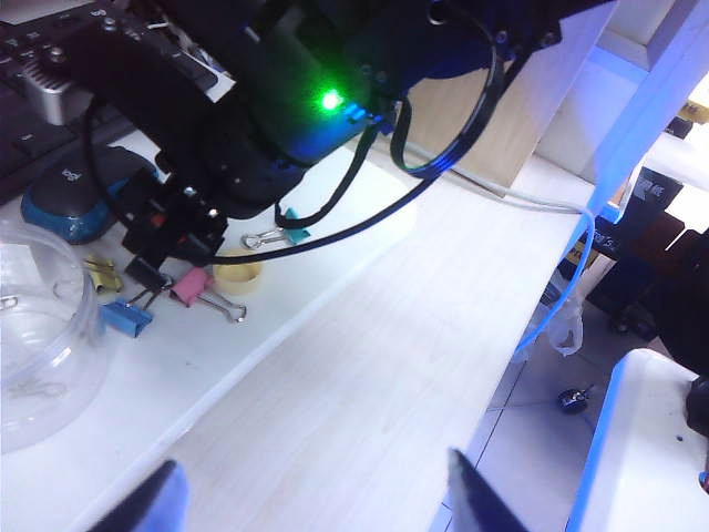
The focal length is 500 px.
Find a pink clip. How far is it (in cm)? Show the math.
Location: (188, 288)
Edges: (178, 299), (206, 271)
Apparent size = sqrt((206 - 178)^2 + (299 - 271)^2) = 40 px
Real size: about 2.6 cm
Depth = focal length * real size / apparent size = 500 * 2.6 / 40 = 32.5 cm
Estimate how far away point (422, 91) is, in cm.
55.6
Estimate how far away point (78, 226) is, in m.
0.323
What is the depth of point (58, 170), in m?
0.329
